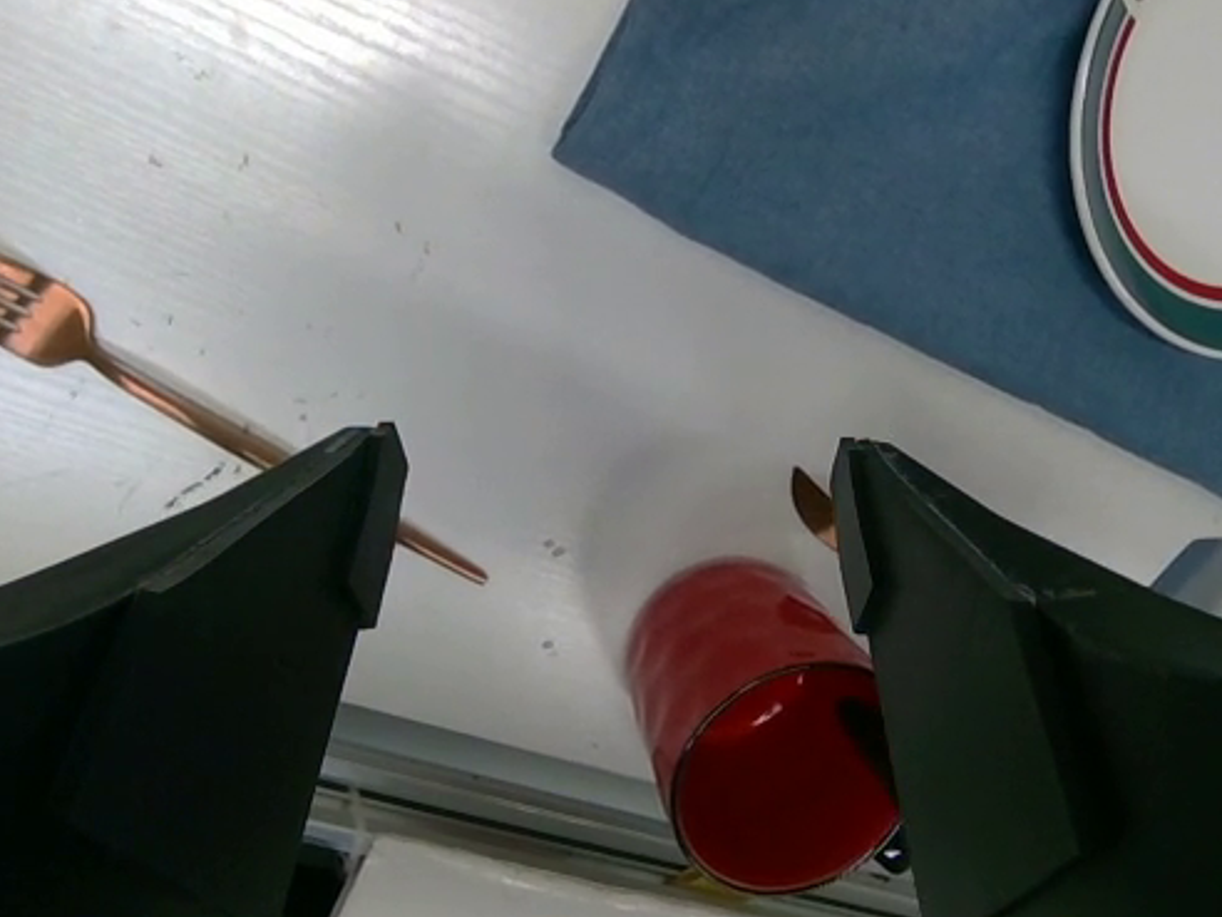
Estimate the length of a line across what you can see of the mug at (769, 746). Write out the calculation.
True span ≈ 11.8 cm
Endpoints: (712, 559), (814, 889)
Apparent span = √((814 - 712)² + (889 - 559)²) = 345 px
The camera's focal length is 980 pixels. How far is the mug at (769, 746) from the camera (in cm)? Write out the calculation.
Distance = focal length × true span / apparent span = 980 × 11.8 / 345 = 33.5 cm
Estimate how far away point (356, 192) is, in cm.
32.0
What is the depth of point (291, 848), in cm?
11.7
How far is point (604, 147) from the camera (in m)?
0.330
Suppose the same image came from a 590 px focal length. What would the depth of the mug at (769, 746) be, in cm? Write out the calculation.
Distance = focal length × true span / apparent span = 590 × 11.8 / 345 = 20.2 cm
